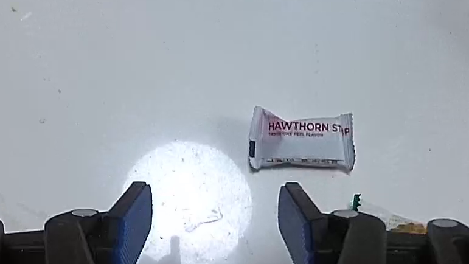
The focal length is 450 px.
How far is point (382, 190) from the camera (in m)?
0.26
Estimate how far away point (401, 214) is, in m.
0.26
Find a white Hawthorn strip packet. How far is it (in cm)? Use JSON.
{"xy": [276, 142], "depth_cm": 26.3}
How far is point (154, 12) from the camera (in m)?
0.31
